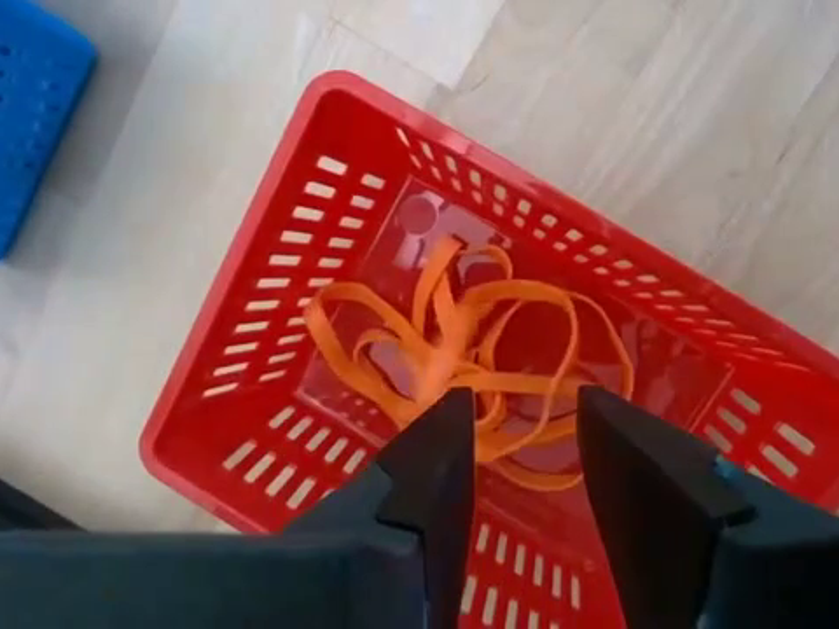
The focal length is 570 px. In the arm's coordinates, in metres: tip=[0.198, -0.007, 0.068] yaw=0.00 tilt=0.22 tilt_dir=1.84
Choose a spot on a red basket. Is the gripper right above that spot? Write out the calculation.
Red basket: at (381, 182)
Where the gripper would land: (515, 345)
Gap right in the picture ≈ -0.042 m
Gap up in the picture ≈ 0.052 m
Picture right, in the arm's axes = (cos(yaw), sin(yaw)) = (cos(0.00), sin(0.00)) = (1.000, 0.000)
Picture up, in the arm's axes = (-sin(yaw), cos(yaw)) = (0.000, 1.000)
Move = gap right × picture right + gap up × picture up = -0.042 × (1.000, 0.000) + 0.052 × (0.000, 1.000) = (-0.042, 0.052) m
Goal = tip + move = (0.198, -0.007) + (-0.042, 0.052) = (0.156, 0.045) m
Distance to move = √((-0.042)² + 0.052²) = 0.067 m
Lined up (within 0.02 m)? 0.067 ≥ 0.02, so no
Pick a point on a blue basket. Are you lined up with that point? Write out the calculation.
Blue basket: at (13, 60)
Where the gripper would land: (515, 345)
Gap right in the picture ≈ -0.139 m
Gap up in the picture ≈ 0.084 m
Picture right, in the arm's axes = (cos(yaw), sin(yaw)) = (cos(0.00), sin(0.00)) = (1.000, 0.000)
Picture up, in the arm's axes = (-sin(yaw), cos(yaw)) = (0.000, 1.000)
Move = gap right × picture right + gap up × picture up = -0.139 × (1.000, 0.000) + 0.084 × (0.000, 1.000) = (-0.139, 0.084) m
Goal = tip + move = (0.198, -0.007) + (-0.139, 0.084) = (0.059, 0.077) m
Distance to move = √((-0.139)² + 0.084²) = 0.162 m
Lined up (within 0.02 m)? 0.162 ≥ 0.02, so no
